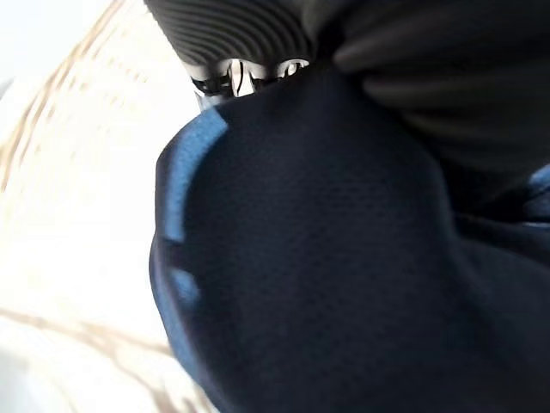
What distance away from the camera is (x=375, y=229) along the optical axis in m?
0.05

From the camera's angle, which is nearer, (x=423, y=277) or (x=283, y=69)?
(x=423, y=277)

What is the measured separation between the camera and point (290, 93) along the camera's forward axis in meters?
0.07

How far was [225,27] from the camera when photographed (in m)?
0.07

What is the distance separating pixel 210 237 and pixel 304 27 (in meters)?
0.05

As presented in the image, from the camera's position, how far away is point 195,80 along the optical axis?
9.1 centimetres

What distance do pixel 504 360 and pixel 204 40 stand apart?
0.322 feet

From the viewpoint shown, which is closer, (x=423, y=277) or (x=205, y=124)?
(x=423, y=277)

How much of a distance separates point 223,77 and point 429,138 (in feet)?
0.22

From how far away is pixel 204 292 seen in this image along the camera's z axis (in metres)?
0.06

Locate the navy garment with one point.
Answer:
(326, 259)

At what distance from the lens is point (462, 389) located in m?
0.04

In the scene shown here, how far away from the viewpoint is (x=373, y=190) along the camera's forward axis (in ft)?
0.18

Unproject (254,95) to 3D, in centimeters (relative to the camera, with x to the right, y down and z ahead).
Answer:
(-0.7, -3.4, 7.3)

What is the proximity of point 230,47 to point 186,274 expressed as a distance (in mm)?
63

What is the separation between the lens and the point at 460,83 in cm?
4.7

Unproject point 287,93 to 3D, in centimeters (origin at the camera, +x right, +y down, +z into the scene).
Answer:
(0.2, -3.3, 6.9)
